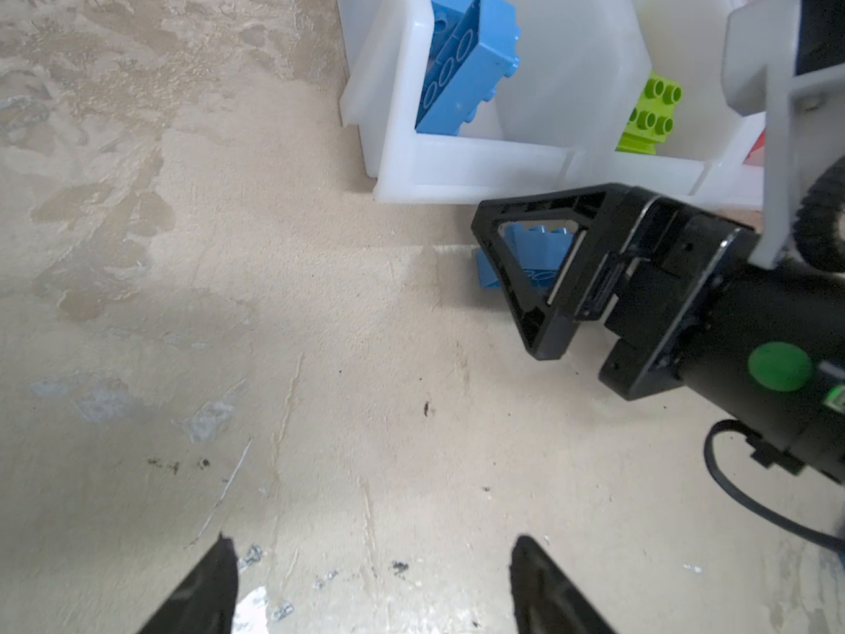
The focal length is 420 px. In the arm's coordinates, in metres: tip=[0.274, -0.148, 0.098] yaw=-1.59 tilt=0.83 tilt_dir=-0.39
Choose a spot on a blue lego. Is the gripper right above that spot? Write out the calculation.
Blue lego: pixel (540, 247)
Spot straight below the gripper: (291, 510)
Offset right in the picture: about 0.113 m
Offset up in the picture: about 0.113 m
Picture right, in the arm's axes = (cos(yaw), sin(yaw)) = (cos(-1.59), sin(-1.59)) = (-0.019, -1.000)
Picture up, in the arm's axes = (-sin(yaw), cos(yaw)) = (1.000, -0.019)
Move = offset right * picture right + offset up * picture up = 0.113 * (-0.019, -1.000) + 0.113 * (1.000, -0.019) = (0.111, -0.115) m
Goal = tip + move = (0.274, -0.148) + (0.111, -0.115) = (0.385, -0.263) m
Distance to move = sqrt(0.111^2 + (-0.115)^2) = 0.160 m
Lined up (within 0.02 m)? 0.160 >= 0.02, so no
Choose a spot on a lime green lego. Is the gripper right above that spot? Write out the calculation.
Lime green lego: pixel (651, 120)
Spot straight below the gripper: (291, 510)
Offset right in the picture: about 0.190 m
Offset up in the picture: about 0.193 m
Picture right, in the arm's axes = (cos(yaw), sin(yaw)) = (cos(-1.59), sin(-1.59)) = (-0.019, -1.000)
Picture up, in the arm's axes = (-sin(yaw), cos(yaw)) = (1.000, -0.019)
Move = offset right * picture right + offset up * picture up = 0.190 * (-0.019, -1.000) + 0.193 * (1.000, -0.019) = (0.189, -0.194) m
Goal = tip + move = (0.274, -0.148) + (0.189, -0.194) = (0.463, -0.342) m
Distance to move = sqrt(0.189^2 + (-0.194)^2) = 0.271 m
Lined up (within 0.02 m)? 0.271 >= 0.02, so no
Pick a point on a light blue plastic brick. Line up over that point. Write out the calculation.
Light blue plastic brick: pixel (478, 58)
Spot straight below the gripper: (291, 510)
Offset right in the picture: about 0.058 m
Offset up in the picture: about 0.172 m
Picture right, in the arm's axes = (cos(yaw), sin(yaw)) = (cos(-1.59), sin(-1.59)) = (-0.019, -1.000)
Picture up, in the arm's axes = (-sin(yaw), cos(yaw)) = (1.000, -0.019)
Move = offset right * picture right + offset up * picture up = 0.058 * (-0.019, -1.000) + 0.172 * (1.000, -0.019) = (0.171, -0.061) m
Goal = tip + move = (0.274, -0.148) + (0.171, -0.061) = (0.445, -0.209) m
Distance to move = sqrt(0.171^2 + (-0.061)^2) = 0.182 m
Lined up already (within 0.02 m)? 0.182 >= 0.02, so no
